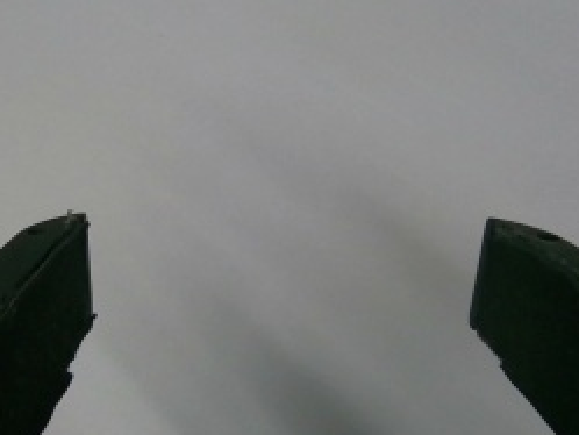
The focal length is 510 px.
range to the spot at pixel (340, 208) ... 19.0 cm
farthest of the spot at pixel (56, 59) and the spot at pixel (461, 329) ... The spot at pixel (56, 59)
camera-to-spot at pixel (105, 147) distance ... 20.5 cm
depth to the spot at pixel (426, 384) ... 15.9 cm
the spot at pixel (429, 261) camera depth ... 17.9 cm
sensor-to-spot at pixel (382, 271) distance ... 17.8 cm
